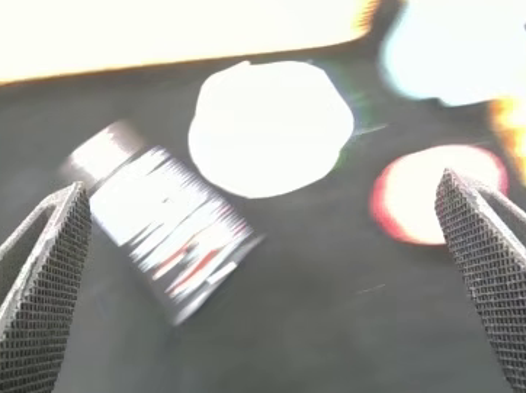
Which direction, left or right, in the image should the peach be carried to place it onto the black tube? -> left
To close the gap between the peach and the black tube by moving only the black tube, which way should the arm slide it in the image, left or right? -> right
